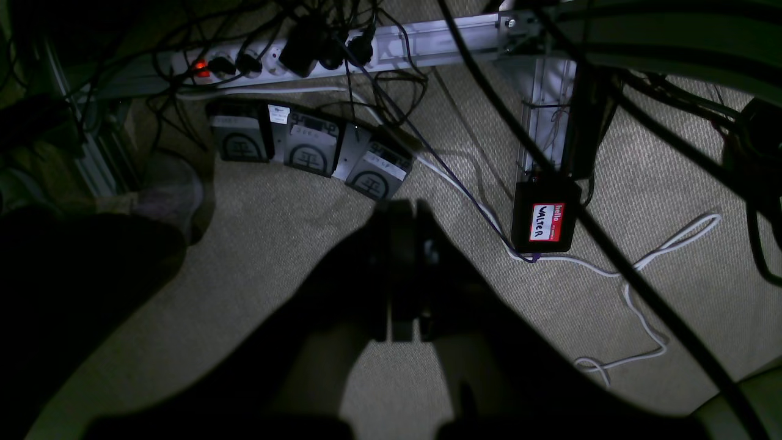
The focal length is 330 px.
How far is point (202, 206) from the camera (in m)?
0.634
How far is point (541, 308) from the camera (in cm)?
75.6
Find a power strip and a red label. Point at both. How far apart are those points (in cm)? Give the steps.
Power strip: at (275, 61), depth ~ 43.1 cm
Red label: at (545, 221), depth ~ 53.9 cm
Gap in the image plane ~ 45.1 cm
Depth gap = 53.9 - 43.1 = 10.8 cm
Distance = sqrt(gap in the image plane**2 + depth gap**2) = sqrt(45.1**2 + 10.8**2) = 46.4 cm
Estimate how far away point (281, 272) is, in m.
0.714
